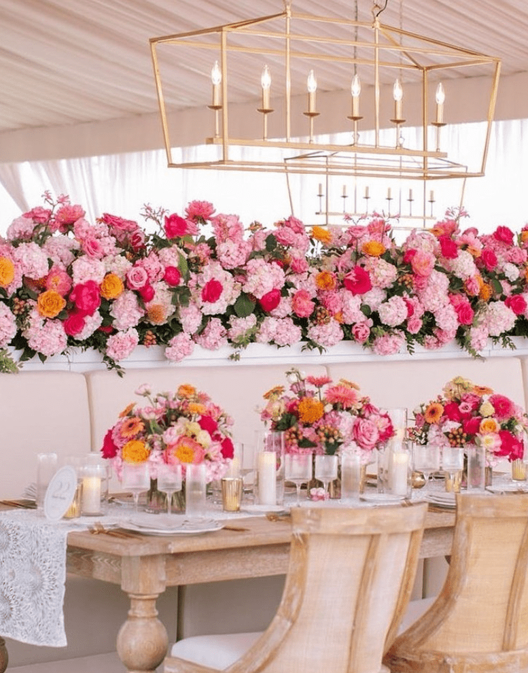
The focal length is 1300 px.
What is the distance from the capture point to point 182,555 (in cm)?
326

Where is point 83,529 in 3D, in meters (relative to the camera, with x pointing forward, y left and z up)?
(3.38, 0.47, -0.50)

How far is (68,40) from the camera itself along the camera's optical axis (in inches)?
420

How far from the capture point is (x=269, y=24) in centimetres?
967

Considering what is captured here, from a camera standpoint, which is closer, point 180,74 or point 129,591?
point 129,591

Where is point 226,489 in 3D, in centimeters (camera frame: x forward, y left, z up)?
(372, 11, -44)

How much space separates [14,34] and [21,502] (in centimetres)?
763

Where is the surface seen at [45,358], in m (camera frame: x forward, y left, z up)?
(4.97, 0.83, -0.08)

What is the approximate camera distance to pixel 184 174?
12.9m

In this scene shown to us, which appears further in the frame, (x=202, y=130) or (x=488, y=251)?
(x=202, y=130)

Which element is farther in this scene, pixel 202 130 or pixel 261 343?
pixel 202 130

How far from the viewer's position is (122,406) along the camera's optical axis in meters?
5.02

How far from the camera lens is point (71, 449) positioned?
4.90 m

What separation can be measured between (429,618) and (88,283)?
6.94 feet

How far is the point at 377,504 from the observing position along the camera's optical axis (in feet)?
12.7

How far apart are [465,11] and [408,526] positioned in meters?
6.04

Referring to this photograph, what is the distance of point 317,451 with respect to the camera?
3.89 m

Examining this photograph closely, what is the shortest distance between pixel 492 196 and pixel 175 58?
290 cm

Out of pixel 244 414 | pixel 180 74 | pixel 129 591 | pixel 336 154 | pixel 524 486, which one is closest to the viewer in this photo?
pixel 129 591

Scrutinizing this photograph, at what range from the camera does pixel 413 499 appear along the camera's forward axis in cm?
399

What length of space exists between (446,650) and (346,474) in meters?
0.75

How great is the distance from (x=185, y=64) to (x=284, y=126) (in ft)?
5.17

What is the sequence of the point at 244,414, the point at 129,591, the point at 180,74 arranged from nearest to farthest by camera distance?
the point at 129,591
the point at 244,414
the point at 180,74
